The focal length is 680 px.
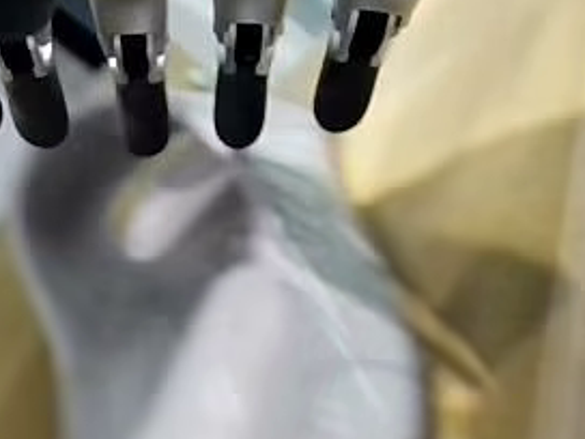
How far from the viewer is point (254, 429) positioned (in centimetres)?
14.4

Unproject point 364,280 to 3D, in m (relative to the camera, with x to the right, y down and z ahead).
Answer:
(0.016, 0.014, 0.158)

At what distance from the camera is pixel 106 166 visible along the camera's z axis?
8.26 inches

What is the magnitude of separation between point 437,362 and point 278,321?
0.034m

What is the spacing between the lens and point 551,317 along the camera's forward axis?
0.130 meters

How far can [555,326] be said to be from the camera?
0.129m

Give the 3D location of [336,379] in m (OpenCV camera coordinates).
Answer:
(0.009, 0.034, 0.143)

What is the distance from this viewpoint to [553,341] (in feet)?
0.413

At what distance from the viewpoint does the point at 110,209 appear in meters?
0.204

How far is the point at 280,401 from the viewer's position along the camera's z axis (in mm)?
144

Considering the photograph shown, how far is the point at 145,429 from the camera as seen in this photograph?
0.161m

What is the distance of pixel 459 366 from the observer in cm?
14.0

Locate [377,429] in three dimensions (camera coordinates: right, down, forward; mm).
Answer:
(16, 41, 135)
